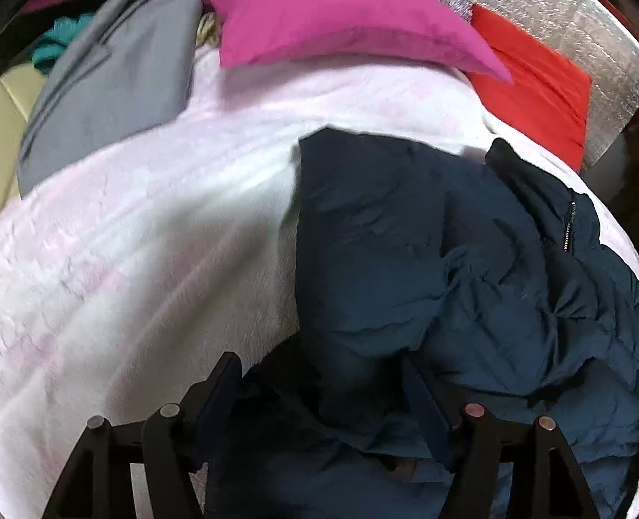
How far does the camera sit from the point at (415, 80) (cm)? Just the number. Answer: 28.7
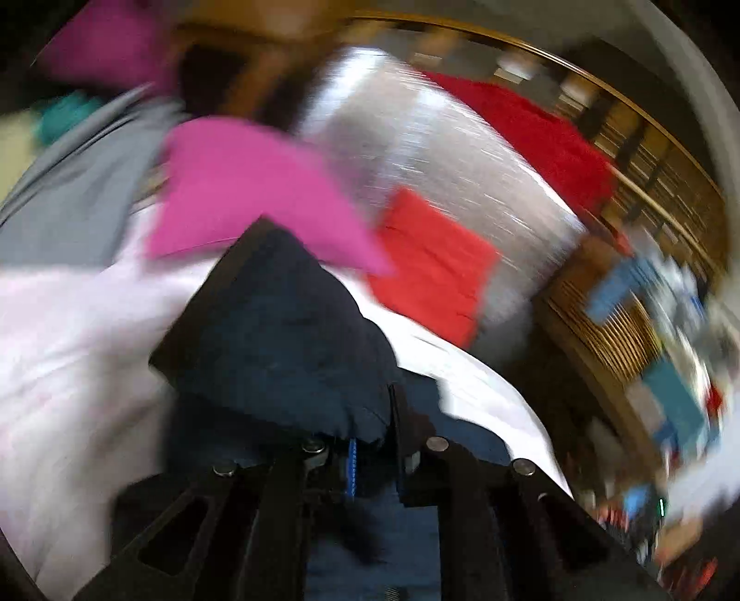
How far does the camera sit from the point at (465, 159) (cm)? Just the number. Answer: 71.8
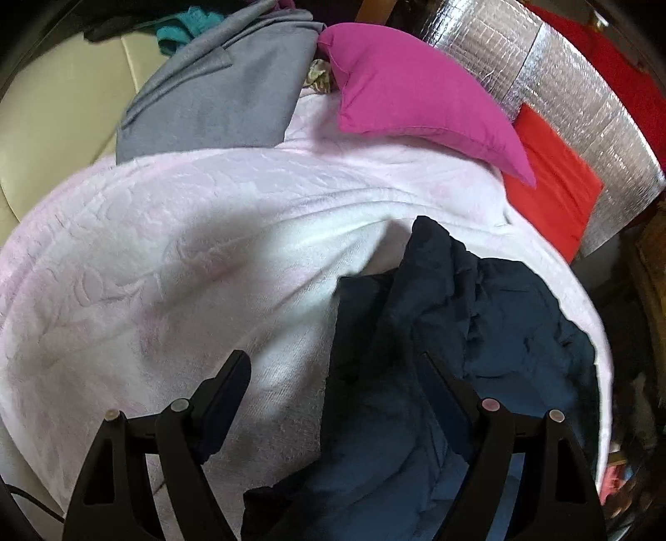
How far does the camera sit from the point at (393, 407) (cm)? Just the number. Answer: 12.3
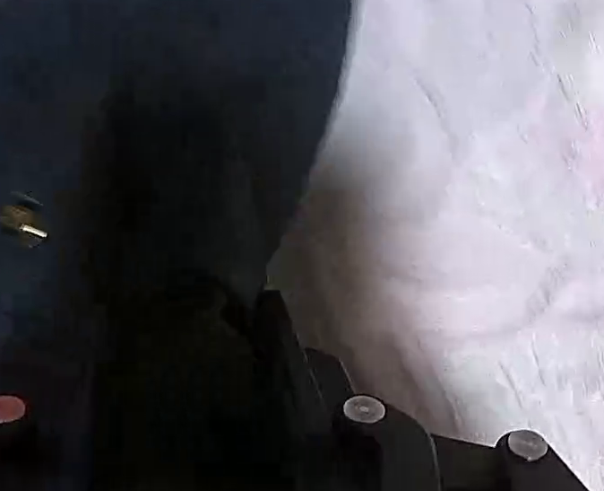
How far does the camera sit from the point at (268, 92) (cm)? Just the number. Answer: 14.8
